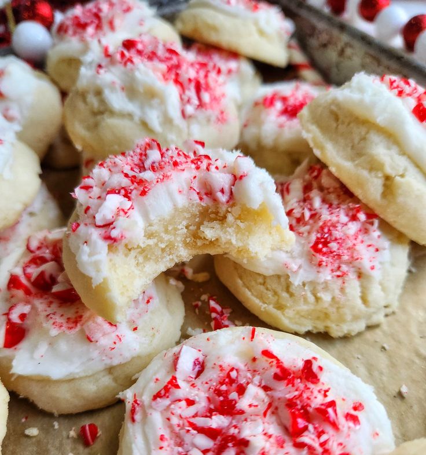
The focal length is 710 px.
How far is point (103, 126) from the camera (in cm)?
20.8
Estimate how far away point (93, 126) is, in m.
0.211
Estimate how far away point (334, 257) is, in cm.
19.0
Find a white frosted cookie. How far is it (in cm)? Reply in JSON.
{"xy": [166, 218], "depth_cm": 17.1}
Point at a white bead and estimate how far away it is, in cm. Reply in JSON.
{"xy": [31, 40], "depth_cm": 24.8}
